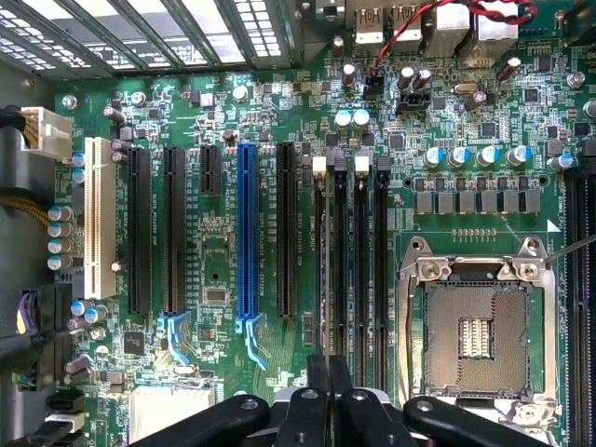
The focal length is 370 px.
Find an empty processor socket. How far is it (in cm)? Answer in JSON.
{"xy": [475, 325], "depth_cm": 18.5}
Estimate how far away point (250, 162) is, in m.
0.191
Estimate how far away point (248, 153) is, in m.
0.192
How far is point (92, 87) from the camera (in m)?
0.208
